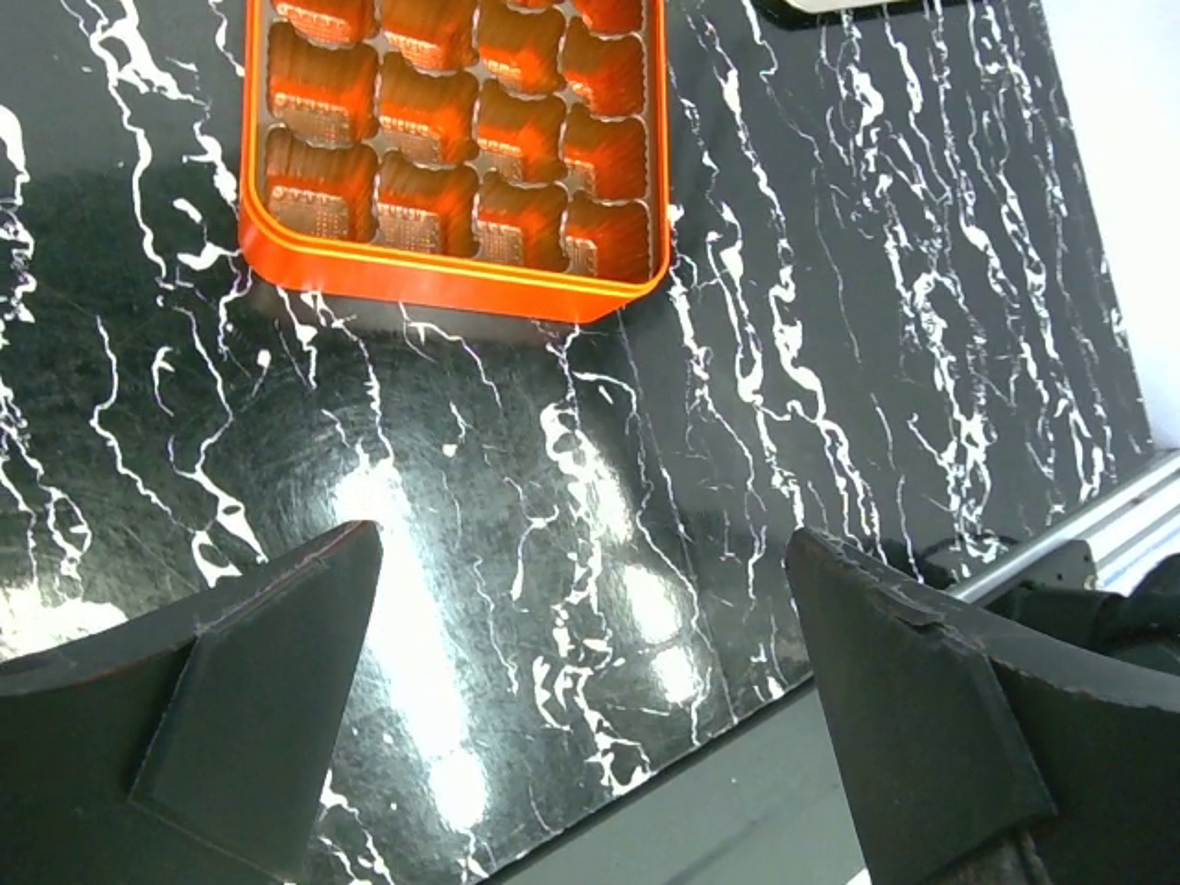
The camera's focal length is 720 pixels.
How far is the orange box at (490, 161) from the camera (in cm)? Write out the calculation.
Real size: about 18.7 cm
Endpoints: (242, 161), (668, 161)
Size in the image = 668 - 242 = 426 px
Distance from the camera = focal length * real size / size in the image = 720 * 18.7 / 426 = 31.6 cm
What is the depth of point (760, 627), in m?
0.42
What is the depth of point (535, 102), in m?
0.33
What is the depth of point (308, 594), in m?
0.11
